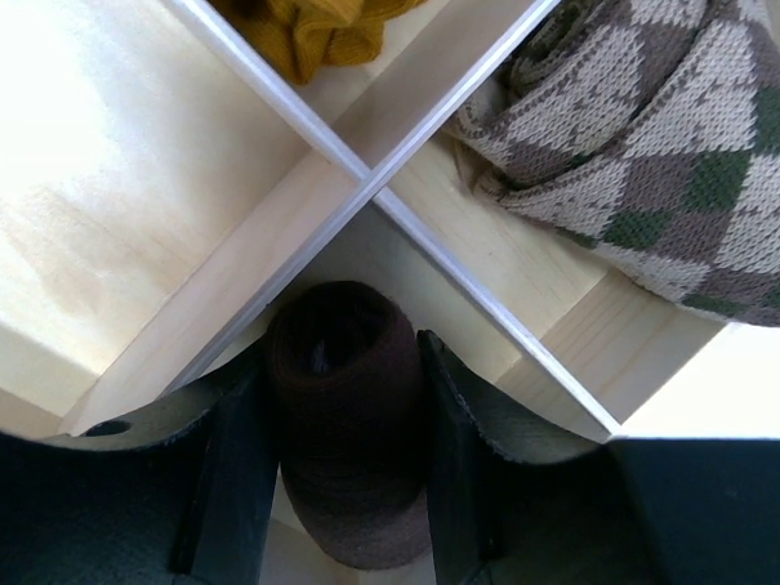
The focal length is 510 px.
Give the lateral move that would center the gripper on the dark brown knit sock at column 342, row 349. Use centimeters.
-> 0.2 cm left
